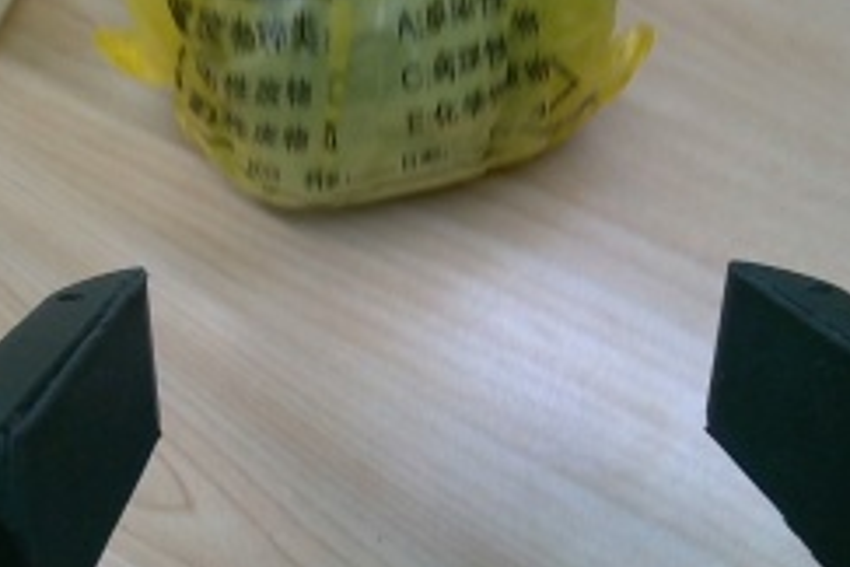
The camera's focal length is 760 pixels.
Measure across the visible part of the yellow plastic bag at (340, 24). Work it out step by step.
Real size: about 12.0 cm
Endpoints: (134, 24), (613, 24)
Size in the image = 613 - 134 = 479 px
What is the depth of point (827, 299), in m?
0.086
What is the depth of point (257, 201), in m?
0.222
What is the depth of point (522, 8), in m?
0.176
